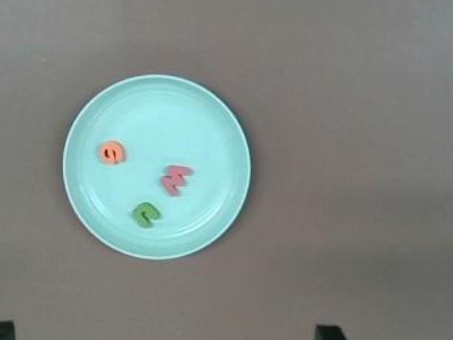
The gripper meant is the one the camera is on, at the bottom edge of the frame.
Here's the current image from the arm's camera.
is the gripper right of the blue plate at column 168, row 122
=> yes
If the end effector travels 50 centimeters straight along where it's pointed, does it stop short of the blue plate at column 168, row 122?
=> no
